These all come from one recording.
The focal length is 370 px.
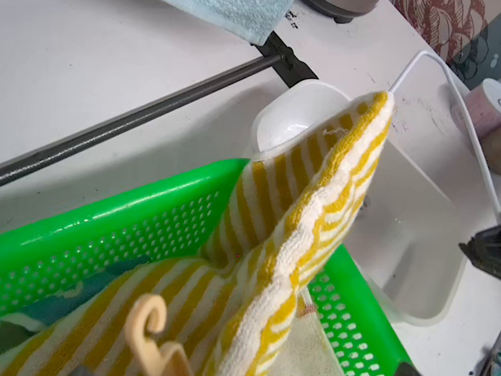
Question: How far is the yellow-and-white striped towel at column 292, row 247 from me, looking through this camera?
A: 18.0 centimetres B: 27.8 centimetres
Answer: A

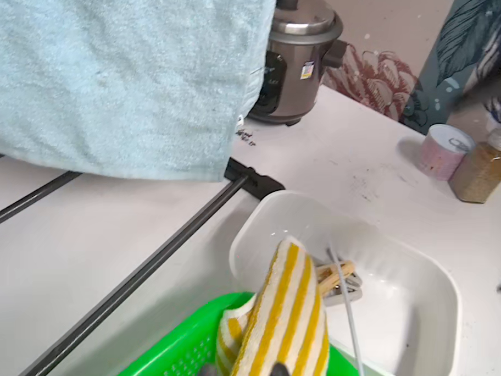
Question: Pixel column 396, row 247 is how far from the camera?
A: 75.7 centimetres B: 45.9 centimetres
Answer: B

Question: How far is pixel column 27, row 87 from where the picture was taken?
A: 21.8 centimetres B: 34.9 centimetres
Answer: B

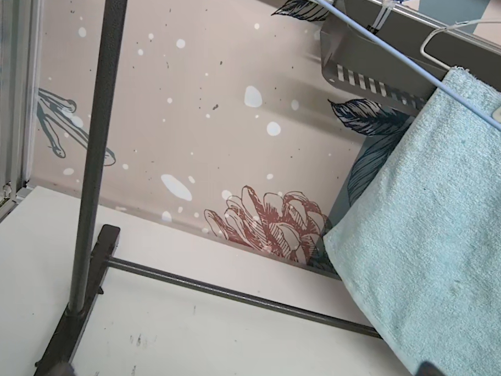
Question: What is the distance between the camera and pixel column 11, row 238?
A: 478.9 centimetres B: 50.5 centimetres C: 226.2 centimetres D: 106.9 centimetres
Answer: B

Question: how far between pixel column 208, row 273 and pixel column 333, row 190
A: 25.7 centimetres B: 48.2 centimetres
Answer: A

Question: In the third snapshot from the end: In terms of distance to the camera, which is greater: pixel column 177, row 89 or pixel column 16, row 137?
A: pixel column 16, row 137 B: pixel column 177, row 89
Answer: B

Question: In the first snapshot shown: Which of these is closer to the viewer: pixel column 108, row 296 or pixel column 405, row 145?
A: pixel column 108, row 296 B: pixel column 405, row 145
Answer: A

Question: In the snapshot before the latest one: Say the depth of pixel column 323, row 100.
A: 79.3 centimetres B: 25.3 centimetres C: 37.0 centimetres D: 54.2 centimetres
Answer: A

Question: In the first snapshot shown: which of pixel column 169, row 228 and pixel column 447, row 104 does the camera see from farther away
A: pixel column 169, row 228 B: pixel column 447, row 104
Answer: B

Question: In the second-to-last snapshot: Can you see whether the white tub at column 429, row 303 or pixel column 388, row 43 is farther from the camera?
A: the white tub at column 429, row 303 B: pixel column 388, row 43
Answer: B

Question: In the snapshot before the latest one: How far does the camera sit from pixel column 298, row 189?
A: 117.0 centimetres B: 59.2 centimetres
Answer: B

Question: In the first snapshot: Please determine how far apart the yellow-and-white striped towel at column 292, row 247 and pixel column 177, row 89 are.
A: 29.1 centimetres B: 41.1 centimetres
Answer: A

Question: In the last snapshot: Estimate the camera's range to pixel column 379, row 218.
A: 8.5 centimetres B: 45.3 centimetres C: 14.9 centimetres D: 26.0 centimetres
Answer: B

